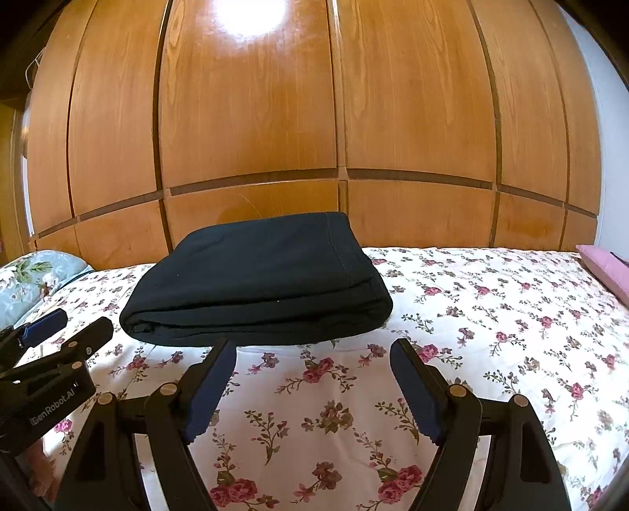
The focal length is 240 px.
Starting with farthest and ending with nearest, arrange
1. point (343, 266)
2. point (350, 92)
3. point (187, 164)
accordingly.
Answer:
1. point (187, 164)
2. point (350, 92)
3. point (343, 266)

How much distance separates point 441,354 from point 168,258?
13.68 inches

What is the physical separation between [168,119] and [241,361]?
497 millimetres

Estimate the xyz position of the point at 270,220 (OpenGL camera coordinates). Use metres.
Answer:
(-0.066, 0.081, -0.365)

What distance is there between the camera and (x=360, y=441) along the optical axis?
129mm

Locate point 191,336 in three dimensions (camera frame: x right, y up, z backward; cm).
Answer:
(-12.3, -6.4, -21.8)

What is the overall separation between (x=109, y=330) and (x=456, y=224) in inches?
23.55

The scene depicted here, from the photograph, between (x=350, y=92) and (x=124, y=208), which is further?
(x=124, y=208)

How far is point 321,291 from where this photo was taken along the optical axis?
0.696 ft

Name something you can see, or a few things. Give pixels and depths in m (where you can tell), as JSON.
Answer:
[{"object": "bedspread", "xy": [472, 334], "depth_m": 0.203}, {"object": "pink cloth", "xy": [606, 267]}]

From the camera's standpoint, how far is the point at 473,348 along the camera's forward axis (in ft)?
0.611

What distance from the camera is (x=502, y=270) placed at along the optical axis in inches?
12.98

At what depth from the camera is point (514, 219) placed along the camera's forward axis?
0.449 metres

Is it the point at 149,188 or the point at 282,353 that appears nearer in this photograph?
the point at 282,353

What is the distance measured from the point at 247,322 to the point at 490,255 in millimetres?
464

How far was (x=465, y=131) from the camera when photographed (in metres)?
0.374

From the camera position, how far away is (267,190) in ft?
1.445

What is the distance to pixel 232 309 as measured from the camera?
210 millimetres
